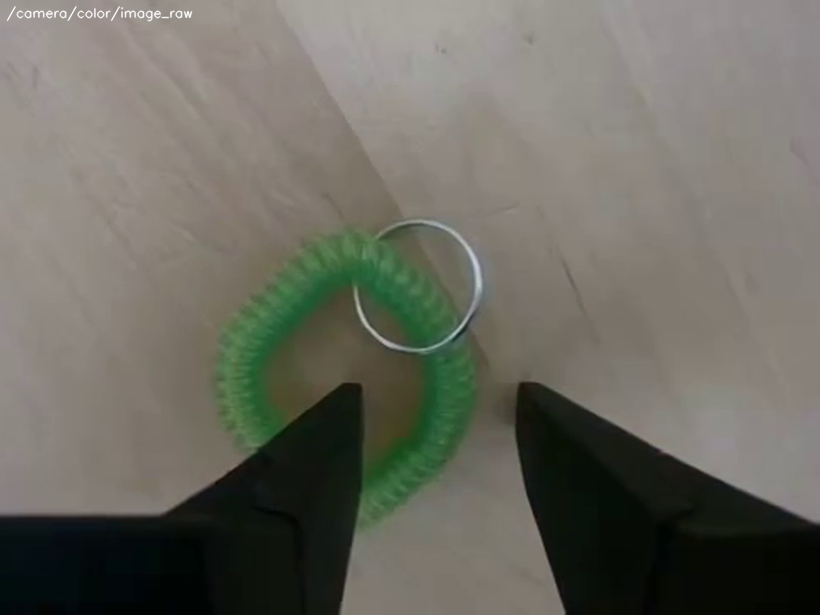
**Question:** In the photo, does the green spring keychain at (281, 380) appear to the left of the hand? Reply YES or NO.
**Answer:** YES.

